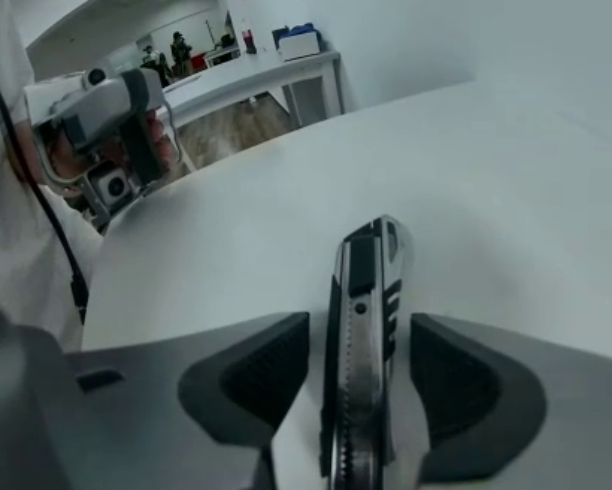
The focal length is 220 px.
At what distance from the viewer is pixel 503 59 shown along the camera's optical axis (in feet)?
0.638

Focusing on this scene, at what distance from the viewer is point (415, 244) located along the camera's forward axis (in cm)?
14.0

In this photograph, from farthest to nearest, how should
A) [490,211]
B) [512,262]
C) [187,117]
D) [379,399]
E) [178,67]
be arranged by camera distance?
1. [178,67]
2. [187,117]
3. [490,211]
4. [512,262]
5. [379,399]

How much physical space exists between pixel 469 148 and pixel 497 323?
177 mm

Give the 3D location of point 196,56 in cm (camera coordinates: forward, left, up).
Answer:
(344.7, 239.2, 357.8)

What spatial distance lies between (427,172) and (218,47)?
5.056 meters

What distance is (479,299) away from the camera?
0.107 metres

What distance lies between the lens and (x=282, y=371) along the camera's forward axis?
9.3 centimetres

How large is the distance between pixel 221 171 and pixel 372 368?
0.824 ft

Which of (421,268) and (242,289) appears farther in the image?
(242,289)

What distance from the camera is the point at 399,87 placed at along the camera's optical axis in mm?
469

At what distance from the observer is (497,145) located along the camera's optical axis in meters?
0.169

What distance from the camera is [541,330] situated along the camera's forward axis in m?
0.084

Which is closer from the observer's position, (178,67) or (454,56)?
(454,56)

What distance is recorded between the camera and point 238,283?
0.539ft

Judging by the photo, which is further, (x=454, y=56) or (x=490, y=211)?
(x=454, y=56)

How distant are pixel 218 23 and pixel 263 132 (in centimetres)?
369.0

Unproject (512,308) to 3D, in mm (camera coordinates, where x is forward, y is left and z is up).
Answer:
(96, -115, -42)

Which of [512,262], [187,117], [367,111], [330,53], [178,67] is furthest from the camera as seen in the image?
[178,67]

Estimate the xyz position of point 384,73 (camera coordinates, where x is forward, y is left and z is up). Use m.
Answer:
(0.489, -0.204, 0.475)

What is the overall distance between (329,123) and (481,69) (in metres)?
0.311

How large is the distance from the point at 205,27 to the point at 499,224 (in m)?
5.688

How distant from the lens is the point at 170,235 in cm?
21.7
